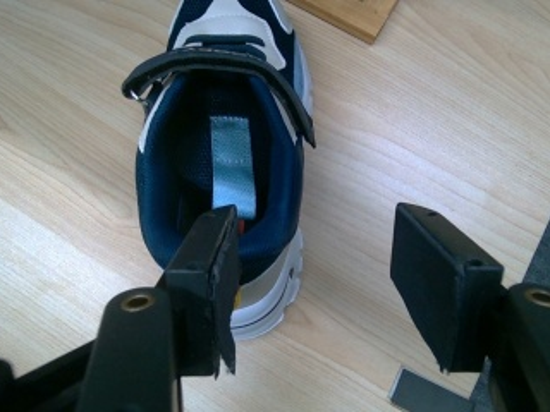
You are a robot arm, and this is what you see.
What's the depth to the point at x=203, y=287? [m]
0.072
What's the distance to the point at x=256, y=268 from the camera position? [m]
0.149
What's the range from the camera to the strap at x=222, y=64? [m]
0.155
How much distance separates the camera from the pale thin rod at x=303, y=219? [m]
pale thin rod not visible
